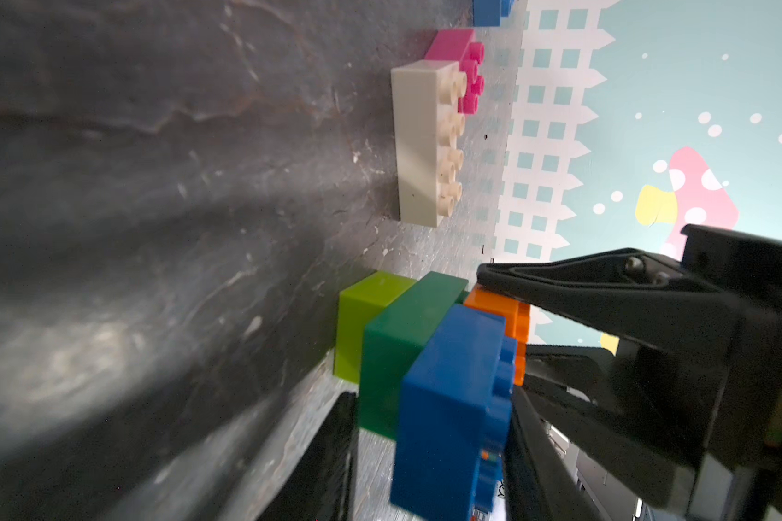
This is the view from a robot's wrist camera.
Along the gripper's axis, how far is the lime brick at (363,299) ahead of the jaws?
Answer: About 26 millimeters.
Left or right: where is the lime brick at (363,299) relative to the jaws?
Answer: Left, as far as I can tell.
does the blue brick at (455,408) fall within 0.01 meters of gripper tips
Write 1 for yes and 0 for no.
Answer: 0
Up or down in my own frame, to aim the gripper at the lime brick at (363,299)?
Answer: Move up.
